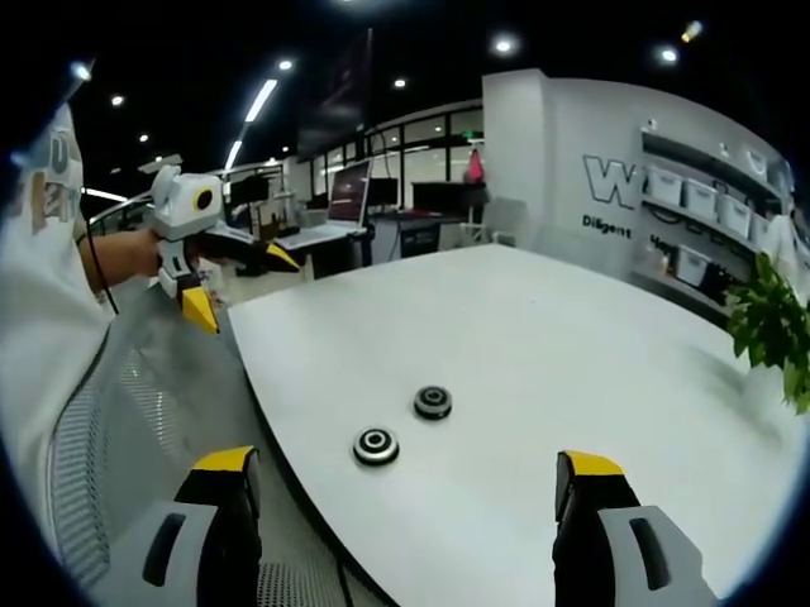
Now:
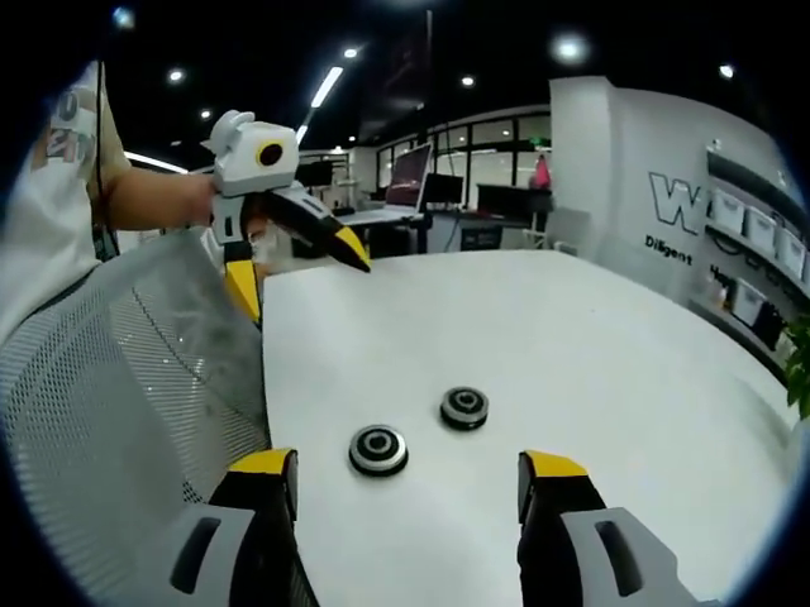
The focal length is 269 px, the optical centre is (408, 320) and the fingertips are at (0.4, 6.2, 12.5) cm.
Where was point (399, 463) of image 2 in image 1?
[393, 453]
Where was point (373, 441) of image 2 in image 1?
[371, 439]
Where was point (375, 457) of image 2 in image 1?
[374, 450]
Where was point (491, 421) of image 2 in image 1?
[456, 410]
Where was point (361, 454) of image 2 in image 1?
[363, 449]
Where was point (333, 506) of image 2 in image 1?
[351, 494]
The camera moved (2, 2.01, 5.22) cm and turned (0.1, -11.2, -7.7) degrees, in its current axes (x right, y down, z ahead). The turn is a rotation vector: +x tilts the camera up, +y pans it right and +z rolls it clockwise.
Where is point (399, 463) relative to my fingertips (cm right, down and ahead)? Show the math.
Same point in image 1: (393, 453)
Lens distortion: too large to triangulate
Depth ≈ 17.3 cm
Right of the camera ≈ -0.6 cm
Down from the camera ≈ 10.3 cm
From the fingertips = (right, down, depth) − fingertips = (-0.6, 10.3, 17.3) − (0.4, 6.2, 12.5) = (-1.0, 4.1, 4.8) cm
Between the fingers? no
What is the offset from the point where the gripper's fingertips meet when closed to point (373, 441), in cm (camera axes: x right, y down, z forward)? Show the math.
Same point in image 1: (371, 439)
Lens distortion: too large to triangulate
Depth ≈ 18.2 cm
Right of the camera ≈ -2.5 cm
Down from the camera ≈ 8.9 cm
From the fingertips = (right, down, depth) − fingertips = (-2.5, 8.9, 18.2) − (0.4, 6.2, 12.5) = (-2.9, 2.7, 5.7) cm
Between the fingers? no
